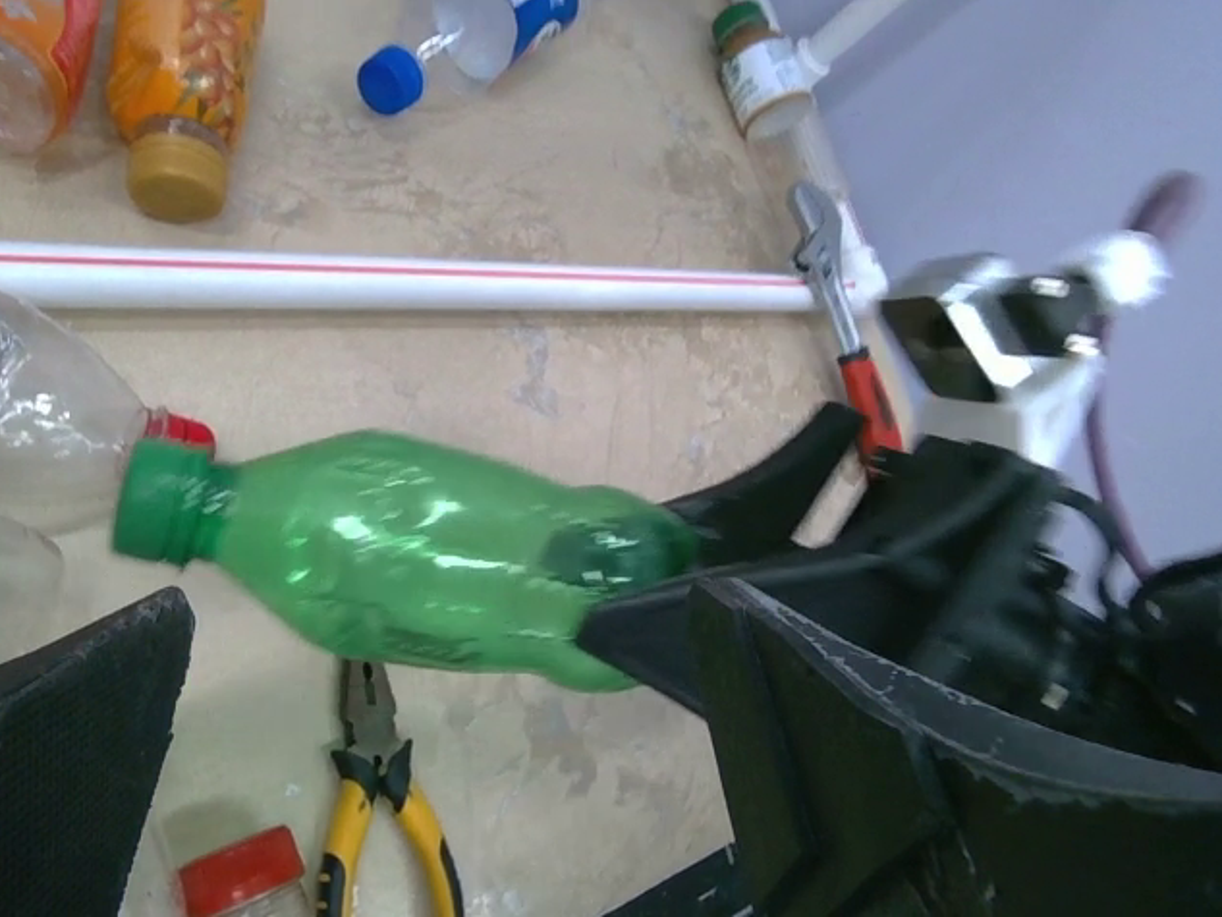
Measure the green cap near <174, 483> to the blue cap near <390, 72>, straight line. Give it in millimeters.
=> 299 mm.
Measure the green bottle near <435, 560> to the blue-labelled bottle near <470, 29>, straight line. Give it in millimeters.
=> 378 mm.
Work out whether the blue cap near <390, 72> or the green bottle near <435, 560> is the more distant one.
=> The blue cap.
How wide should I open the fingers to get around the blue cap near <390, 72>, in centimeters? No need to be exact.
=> 3 cm.
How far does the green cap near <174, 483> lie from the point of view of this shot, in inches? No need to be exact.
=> 7 in.
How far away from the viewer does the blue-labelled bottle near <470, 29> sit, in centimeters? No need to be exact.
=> 47 cm.
